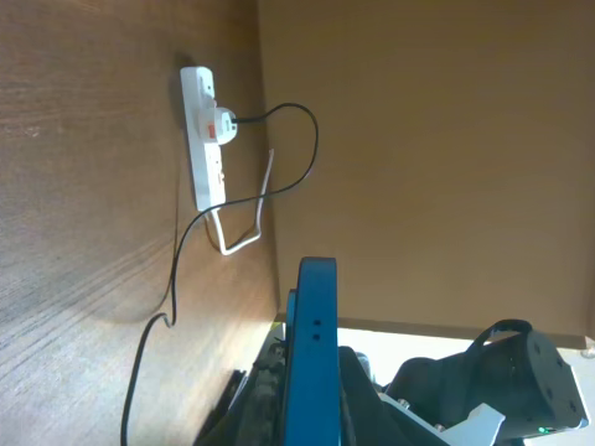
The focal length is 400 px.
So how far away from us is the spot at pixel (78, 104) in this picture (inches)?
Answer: 14.9 inches.
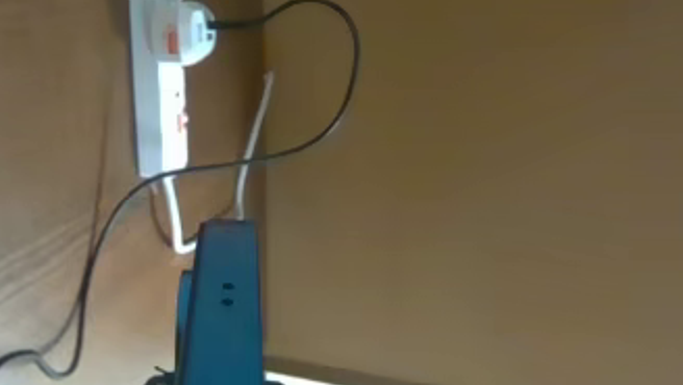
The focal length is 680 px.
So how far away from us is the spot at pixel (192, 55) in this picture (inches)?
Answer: 21.2 inches.
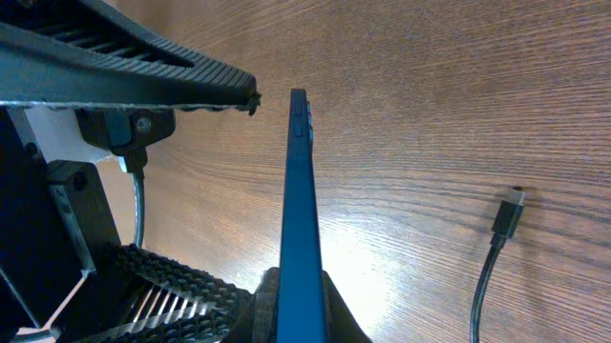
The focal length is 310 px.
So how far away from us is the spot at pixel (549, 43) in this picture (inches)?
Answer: 5.8 inches.
